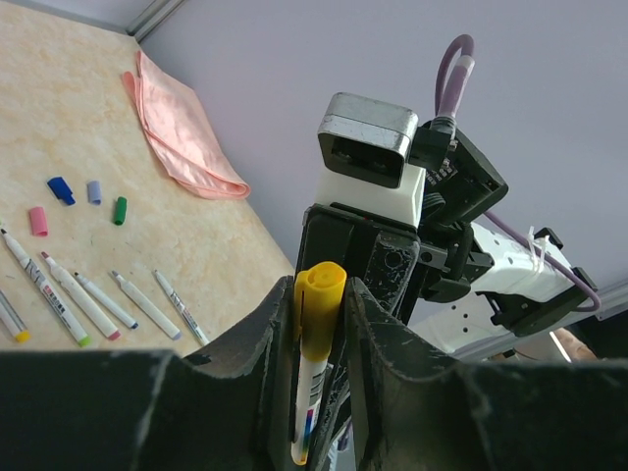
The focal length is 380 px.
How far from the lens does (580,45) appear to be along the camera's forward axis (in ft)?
2.269

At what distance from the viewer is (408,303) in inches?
8.78

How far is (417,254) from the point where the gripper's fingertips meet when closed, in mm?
60

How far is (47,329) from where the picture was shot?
13.79 inches

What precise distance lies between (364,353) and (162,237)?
20.71 inches

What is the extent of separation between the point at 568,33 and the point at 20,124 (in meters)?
0.871

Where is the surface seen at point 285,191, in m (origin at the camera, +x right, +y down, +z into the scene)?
(-0.079, -0.103, 0.890)

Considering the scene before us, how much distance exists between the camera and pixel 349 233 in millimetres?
190

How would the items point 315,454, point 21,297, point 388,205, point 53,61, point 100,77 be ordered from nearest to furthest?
1. point 315,454
2. point 388,205
3. point 21,297
4. point 53,61
5. point 100,77

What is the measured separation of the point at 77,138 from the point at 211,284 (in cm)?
27.0

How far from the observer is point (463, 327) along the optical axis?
1.759 feet

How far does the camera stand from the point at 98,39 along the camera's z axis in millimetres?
662

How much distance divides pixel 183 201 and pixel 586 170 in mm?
772

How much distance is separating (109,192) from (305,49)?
1.643 feet

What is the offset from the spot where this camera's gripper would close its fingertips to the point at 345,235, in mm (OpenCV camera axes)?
(12, -19, 42)

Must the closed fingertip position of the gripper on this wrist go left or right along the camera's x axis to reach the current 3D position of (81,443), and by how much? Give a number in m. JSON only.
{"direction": "left", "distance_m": 0.020}

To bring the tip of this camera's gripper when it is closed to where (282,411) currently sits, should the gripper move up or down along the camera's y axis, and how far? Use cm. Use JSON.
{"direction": "down", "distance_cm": 2.1}

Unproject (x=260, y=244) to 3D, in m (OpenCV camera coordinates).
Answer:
(-0.122, 0.018, 0.797)

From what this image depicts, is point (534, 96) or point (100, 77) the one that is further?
point (534, 96)

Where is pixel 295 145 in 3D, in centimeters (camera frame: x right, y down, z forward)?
(-5.2, -20.1, 85.3)

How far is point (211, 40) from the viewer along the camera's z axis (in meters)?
0.814

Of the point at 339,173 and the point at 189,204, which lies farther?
the point at 189,204

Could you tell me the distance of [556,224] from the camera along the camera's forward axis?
31.48 inches

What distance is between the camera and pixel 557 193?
780 mm

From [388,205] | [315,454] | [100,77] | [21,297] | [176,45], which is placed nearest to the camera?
[315,454]

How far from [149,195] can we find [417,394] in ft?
1.954

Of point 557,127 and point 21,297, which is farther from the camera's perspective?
point 557,127
